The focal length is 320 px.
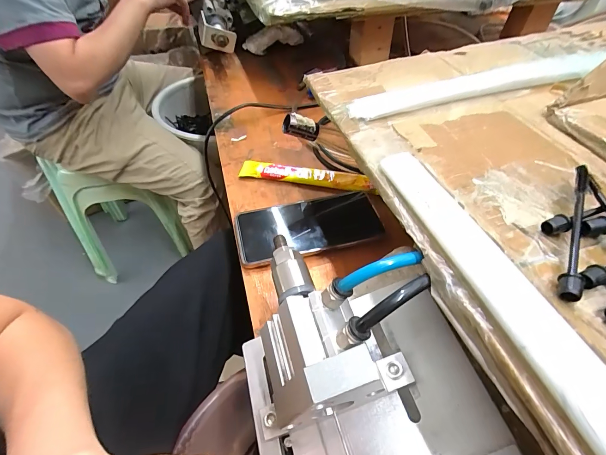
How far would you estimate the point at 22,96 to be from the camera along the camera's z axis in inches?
26.98

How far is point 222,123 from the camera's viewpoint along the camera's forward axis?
514 millimetres

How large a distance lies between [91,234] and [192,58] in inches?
32.61

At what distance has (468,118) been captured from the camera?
11.08 inches

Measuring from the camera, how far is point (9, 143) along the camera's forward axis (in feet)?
3.548

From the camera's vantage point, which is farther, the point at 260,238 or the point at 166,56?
the point at 166,56

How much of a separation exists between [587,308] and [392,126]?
0.187 m

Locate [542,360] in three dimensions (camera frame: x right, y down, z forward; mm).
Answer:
(102, 57, 137)

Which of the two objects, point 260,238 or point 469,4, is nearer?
point 260,238

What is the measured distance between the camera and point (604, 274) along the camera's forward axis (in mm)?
163

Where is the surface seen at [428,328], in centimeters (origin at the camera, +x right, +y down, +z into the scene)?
(9.2, 7.4, 23.6)

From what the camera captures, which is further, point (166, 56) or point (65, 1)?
point (166, 56)

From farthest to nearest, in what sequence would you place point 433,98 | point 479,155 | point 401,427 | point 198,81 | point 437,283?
point 198,81
point 433,98
point 479,155
point 401,427
point 437,283

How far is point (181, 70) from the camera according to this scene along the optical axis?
3.534 feet

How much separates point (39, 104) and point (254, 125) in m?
0.536

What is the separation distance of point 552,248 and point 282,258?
17.5 cm

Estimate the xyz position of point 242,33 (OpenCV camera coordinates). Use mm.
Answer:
(-125, -399, 661)

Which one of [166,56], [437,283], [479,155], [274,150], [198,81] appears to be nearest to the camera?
[437,283]

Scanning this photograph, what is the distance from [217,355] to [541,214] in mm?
398

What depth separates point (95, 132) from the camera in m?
0.725

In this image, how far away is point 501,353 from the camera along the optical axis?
0.148 metres

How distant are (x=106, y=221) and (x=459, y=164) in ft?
4.978

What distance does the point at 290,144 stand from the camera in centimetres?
48.5
